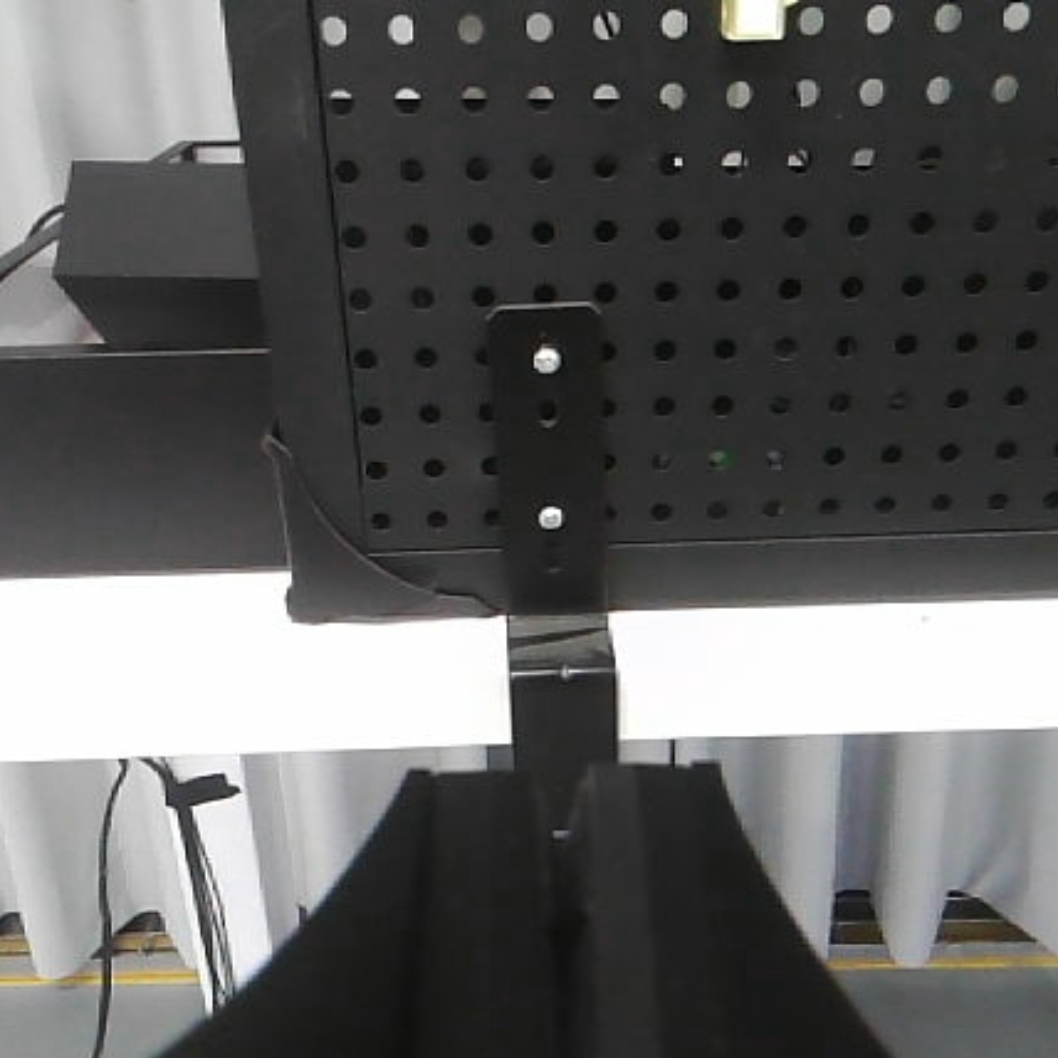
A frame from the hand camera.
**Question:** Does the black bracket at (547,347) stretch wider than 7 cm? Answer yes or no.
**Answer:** No.

